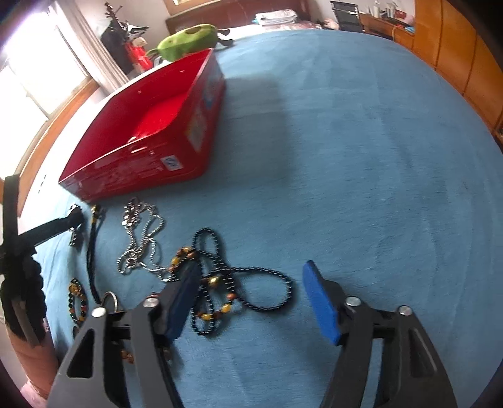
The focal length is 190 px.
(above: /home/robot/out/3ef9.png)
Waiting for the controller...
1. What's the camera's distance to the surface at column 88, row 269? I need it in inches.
6.9 inches.
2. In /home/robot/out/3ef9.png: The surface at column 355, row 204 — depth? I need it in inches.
5.6 inches.
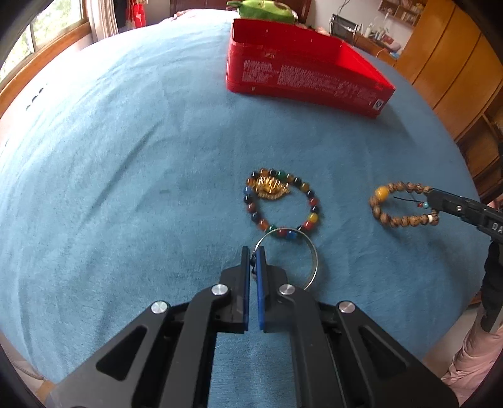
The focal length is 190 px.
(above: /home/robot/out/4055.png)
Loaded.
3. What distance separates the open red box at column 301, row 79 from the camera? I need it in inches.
7.6 inches.
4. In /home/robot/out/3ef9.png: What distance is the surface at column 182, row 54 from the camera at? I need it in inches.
14.8 inches.
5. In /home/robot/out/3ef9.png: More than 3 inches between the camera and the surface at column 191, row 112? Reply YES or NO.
YES.
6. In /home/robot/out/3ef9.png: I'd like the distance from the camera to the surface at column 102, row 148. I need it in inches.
10.7 inches.
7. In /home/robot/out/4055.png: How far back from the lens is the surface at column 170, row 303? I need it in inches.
4.4 inches.
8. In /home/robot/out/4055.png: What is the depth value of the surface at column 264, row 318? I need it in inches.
2.6 inches.
